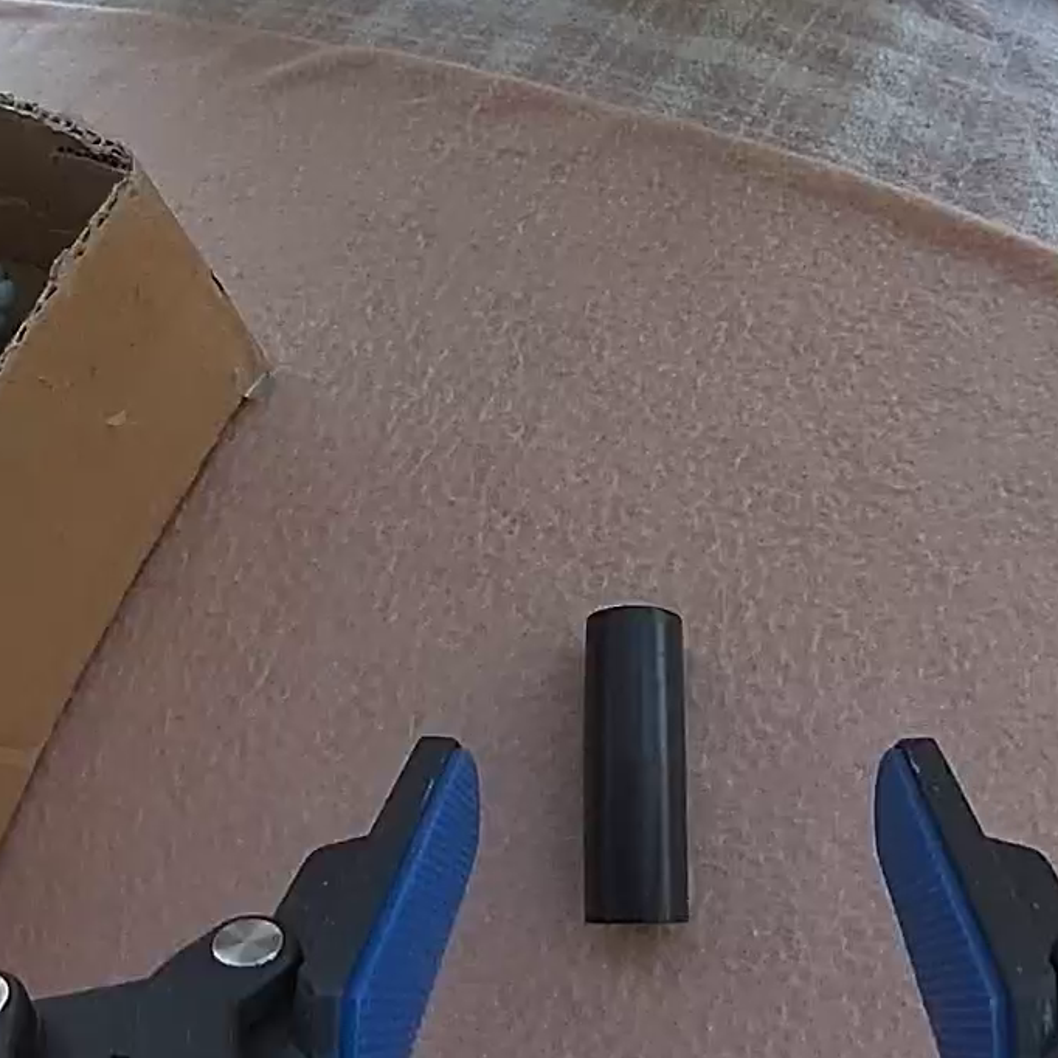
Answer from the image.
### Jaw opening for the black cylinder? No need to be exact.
16 mm

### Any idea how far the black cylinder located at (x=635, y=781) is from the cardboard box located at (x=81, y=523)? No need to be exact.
110 mm

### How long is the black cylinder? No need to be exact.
52 mm

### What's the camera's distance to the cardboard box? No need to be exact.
152 mm

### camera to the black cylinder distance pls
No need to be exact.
146 mm

